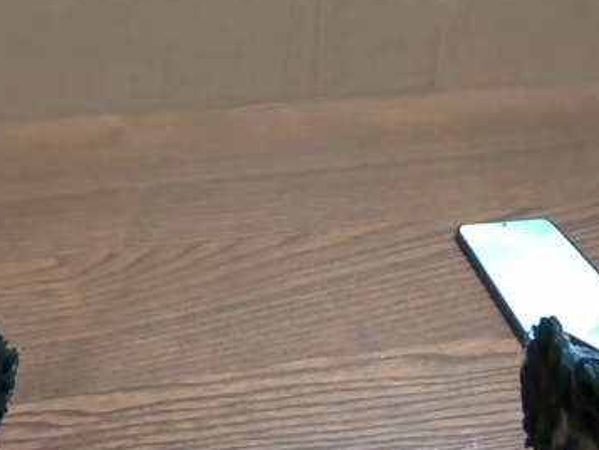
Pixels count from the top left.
The distance between the lens and the phone is 352 mm.
The phone lies to the gripper's right.
